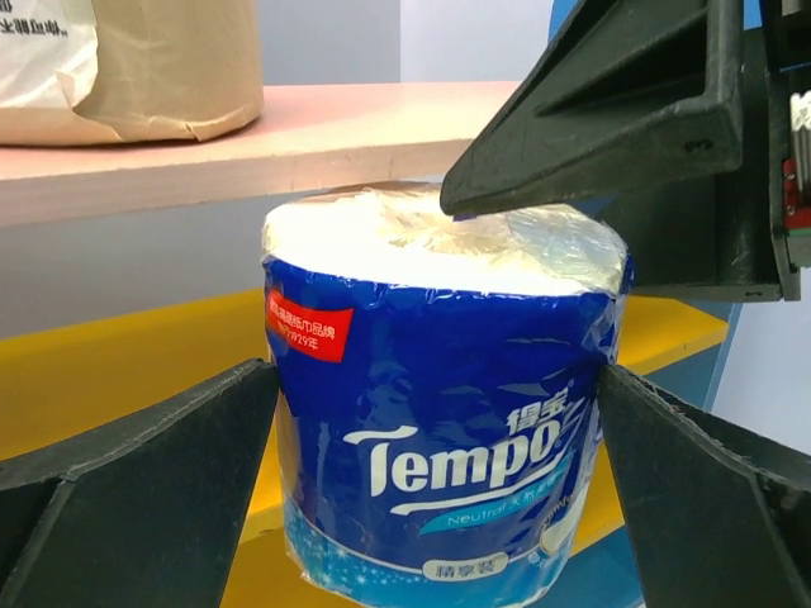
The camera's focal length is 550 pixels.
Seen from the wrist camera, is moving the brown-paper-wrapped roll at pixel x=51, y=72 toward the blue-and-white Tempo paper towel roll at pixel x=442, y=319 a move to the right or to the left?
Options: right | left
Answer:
right
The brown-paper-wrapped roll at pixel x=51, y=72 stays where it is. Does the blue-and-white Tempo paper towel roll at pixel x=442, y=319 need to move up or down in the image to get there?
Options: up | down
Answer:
up
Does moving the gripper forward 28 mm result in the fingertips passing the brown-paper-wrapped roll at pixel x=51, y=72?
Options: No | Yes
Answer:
No
